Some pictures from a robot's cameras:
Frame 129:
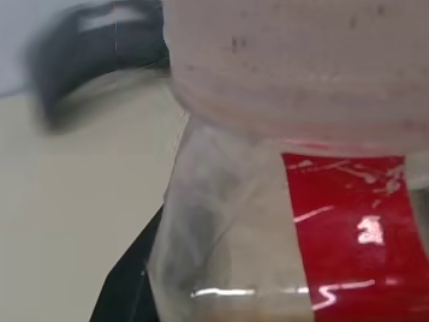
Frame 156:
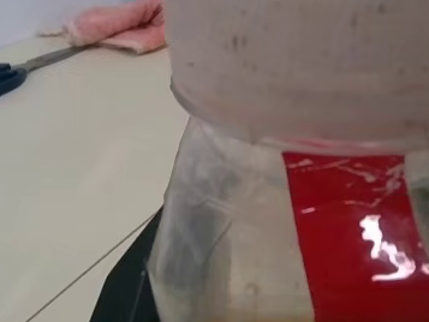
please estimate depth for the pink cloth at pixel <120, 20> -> 23.4 inches
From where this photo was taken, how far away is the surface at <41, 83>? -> 20.0 inches
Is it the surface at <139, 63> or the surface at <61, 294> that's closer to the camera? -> the surface at <61, 294>
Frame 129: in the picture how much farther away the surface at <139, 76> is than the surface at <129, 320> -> 15.9 inches
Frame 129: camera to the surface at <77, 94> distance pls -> 17.8 inches
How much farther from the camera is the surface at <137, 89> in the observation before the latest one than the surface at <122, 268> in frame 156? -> 14.5 inches
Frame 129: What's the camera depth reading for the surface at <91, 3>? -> 18.5 inches
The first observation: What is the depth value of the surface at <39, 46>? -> 16.8 inches
